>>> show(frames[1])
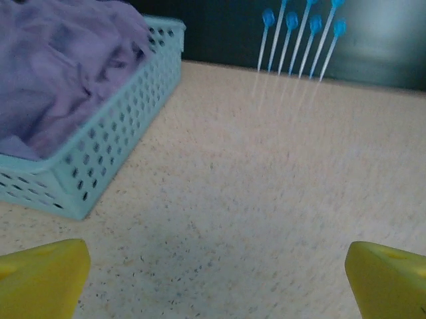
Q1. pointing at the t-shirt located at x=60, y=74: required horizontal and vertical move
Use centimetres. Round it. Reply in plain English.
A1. Move the gripper 16 cm to the left and 3 cm up.

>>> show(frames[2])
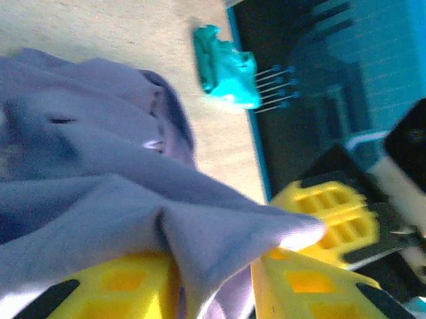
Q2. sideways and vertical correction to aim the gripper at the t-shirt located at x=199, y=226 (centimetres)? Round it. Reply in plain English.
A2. Roughly 1 cm to the left and 2 cm up.

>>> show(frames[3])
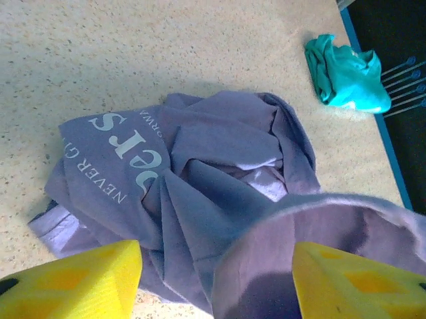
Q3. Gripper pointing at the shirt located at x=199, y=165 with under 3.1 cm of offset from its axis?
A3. No

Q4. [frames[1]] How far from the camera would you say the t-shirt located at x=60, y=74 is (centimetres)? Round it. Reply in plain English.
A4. Its depth is about 27 cm.

